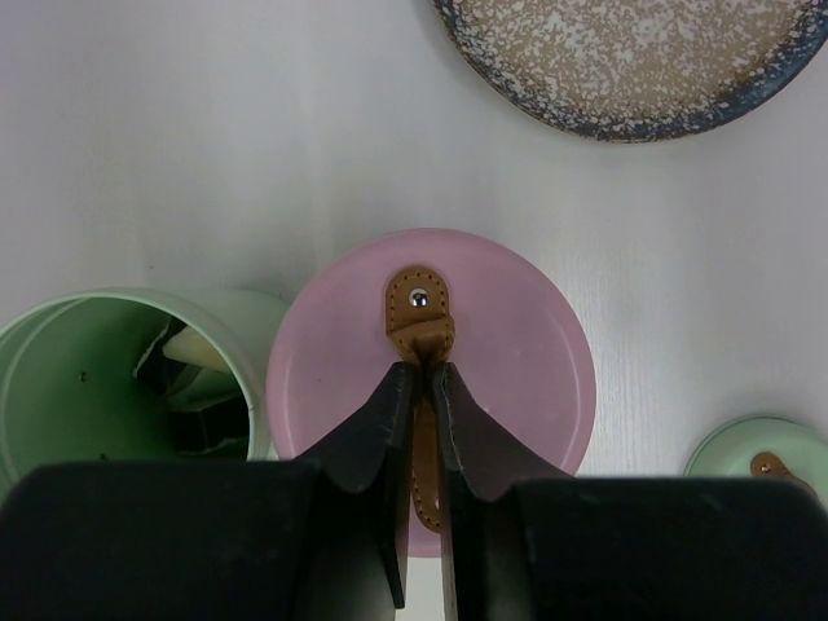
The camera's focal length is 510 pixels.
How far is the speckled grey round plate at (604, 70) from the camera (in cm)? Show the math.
Actual size ~ 20.1 cm
Edge pixels: (476, 71), (800, 71)
Size in the image = 800 - 476 = 324 px
Depth = focal length * actual size / size in the image = 510 * 20.1 / 324 = 31.6 cm
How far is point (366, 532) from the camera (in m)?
0.062
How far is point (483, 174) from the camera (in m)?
0.327
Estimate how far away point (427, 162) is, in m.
0.326
